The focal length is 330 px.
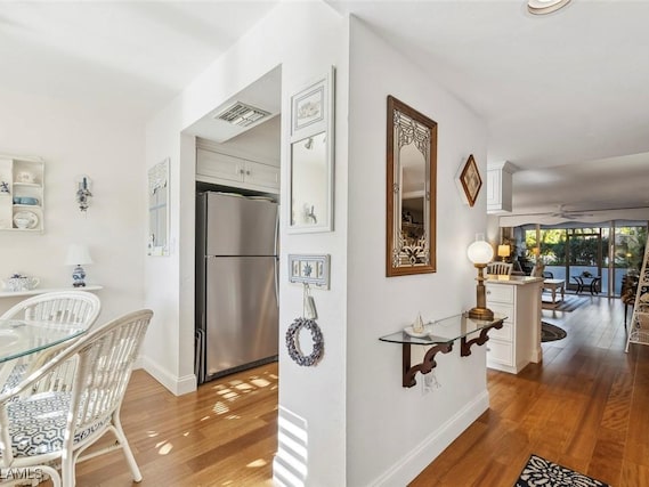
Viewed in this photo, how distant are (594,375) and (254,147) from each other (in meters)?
3.99

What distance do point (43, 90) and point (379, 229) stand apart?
2989 millimetres

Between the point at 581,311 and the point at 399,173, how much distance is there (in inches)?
270

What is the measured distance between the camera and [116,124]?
10.4ft

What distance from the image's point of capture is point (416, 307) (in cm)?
181

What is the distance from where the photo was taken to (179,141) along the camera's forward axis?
2.74 metres

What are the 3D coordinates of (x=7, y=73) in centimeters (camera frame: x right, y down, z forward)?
(-227, -122, 240)

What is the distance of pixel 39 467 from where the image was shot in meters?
1.29

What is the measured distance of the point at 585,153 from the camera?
3262 millimetres

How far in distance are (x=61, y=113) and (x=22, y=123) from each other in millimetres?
287

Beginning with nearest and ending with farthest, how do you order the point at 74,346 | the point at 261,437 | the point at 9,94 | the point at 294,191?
the point at 74,346
the point at 294,191
the point at 261,437
the point at 9,94

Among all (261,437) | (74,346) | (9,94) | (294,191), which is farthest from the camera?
(9,94)

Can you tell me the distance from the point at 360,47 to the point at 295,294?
116cm

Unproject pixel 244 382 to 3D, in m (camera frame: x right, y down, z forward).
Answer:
(-0.70, 1.23, 2.95)

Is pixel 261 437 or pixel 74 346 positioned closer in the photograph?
pixel 74 346

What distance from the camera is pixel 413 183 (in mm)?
1796

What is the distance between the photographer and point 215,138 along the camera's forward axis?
113 inches

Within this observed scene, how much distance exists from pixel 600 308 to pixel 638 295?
334 centimetres

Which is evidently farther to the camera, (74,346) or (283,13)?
(283,13)

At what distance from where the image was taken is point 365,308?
1.48 meters

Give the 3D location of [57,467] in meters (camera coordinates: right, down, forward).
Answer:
(-1.45, 1.21, 1.82)

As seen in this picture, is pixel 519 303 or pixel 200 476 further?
pixel 519 303

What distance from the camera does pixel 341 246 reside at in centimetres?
140
